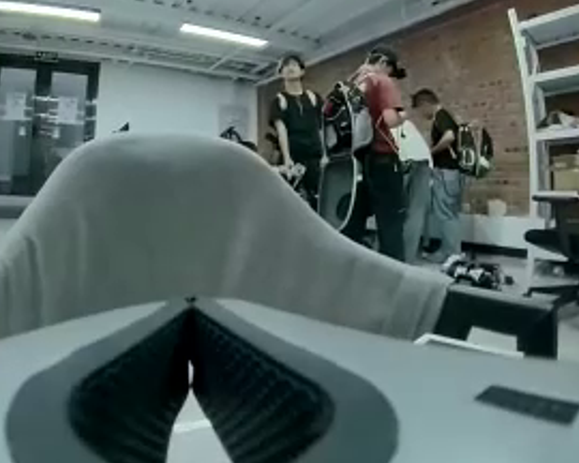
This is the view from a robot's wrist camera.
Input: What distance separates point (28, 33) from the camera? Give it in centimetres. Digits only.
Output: 268.6
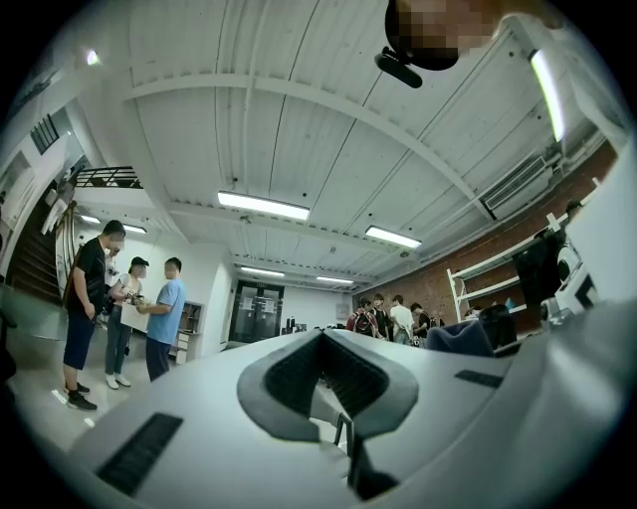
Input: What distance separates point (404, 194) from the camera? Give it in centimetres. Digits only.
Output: 201.6
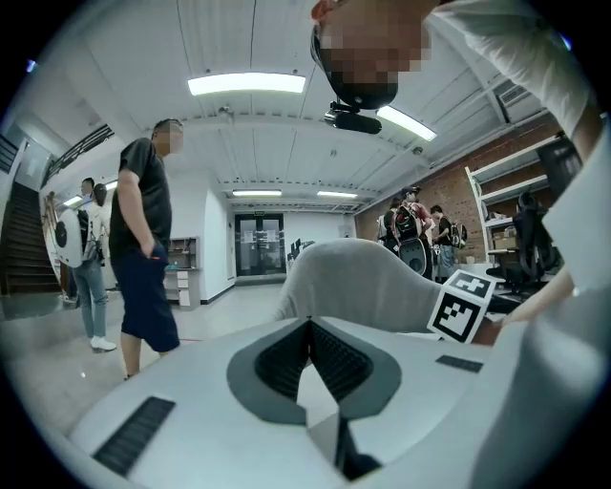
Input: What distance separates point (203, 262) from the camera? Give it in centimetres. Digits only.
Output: 240.4
